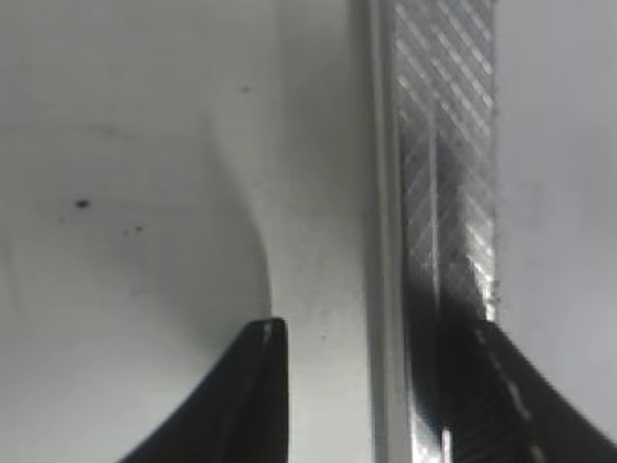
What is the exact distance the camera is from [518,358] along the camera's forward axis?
0.102 m

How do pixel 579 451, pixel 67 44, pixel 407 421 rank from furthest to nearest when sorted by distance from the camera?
pixel 407 421
pixel 67 44
pixel 579 451

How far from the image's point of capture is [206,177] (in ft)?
0.370

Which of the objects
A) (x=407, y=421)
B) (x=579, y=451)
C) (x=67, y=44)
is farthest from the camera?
(x=407, y=421)

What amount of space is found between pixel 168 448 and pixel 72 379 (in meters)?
0.042

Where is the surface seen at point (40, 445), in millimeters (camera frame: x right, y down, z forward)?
(-42, 33, 123)

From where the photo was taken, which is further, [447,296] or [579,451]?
[447,296]

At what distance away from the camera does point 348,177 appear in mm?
116

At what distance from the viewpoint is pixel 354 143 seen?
4.51 inches

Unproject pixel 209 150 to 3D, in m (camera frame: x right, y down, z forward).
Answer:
(-0.015, -0.012, 0.112)

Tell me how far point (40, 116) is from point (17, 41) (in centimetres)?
1.1

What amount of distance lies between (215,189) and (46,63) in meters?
0.029

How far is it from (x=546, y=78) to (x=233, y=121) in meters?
0.049

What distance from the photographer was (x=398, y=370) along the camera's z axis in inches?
5.03

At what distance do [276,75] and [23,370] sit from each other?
0.059 meters

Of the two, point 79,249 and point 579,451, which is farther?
point 79,249

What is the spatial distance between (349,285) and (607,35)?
2.22 inches

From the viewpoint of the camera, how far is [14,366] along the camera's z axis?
11.8 cm

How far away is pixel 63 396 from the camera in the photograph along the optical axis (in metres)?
0.121

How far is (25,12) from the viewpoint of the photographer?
4.02 inches

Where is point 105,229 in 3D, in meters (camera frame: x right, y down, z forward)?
(-0.030, 0.000, 0.113)

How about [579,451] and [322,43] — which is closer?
[579,451]

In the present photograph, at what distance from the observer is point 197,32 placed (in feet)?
0.348
